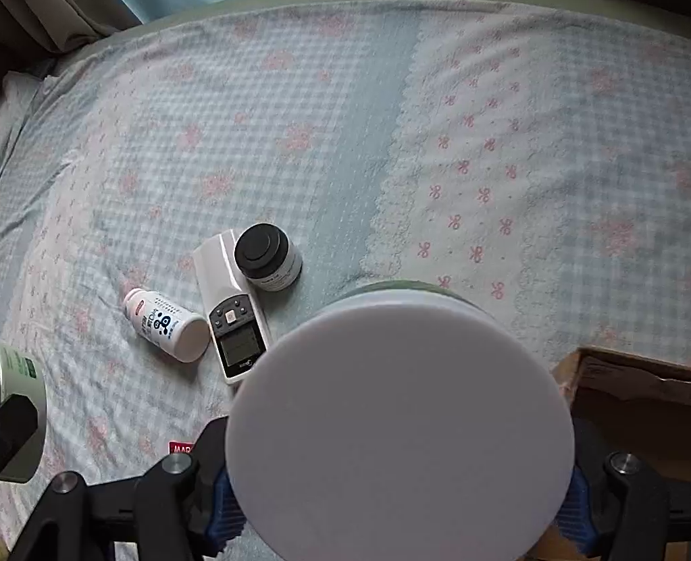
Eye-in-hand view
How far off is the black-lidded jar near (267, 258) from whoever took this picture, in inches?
14.2 in
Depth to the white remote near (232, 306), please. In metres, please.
0.389 m
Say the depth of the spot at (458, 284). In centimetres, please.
35.1 cm
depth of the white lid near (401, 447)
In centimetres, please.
6.8 cm
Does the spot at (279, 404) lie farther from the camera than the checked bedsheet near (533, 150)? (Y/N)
N
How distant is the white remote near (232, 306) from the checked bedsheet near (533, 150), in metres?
0.333 m
